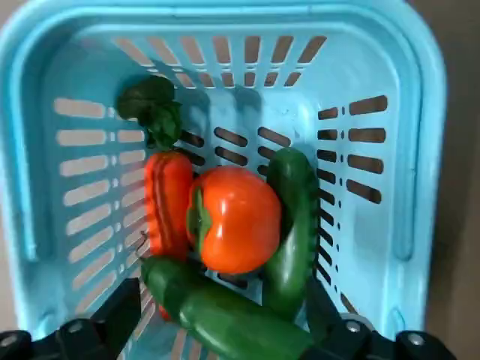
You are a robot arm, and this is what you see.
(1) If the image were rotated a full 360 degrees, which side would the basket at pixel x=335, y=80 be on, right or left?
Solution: right
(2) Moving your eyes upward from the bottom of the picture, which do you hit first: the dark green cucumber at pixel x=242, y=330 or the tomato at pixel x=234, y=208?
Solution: the dark green cucumber
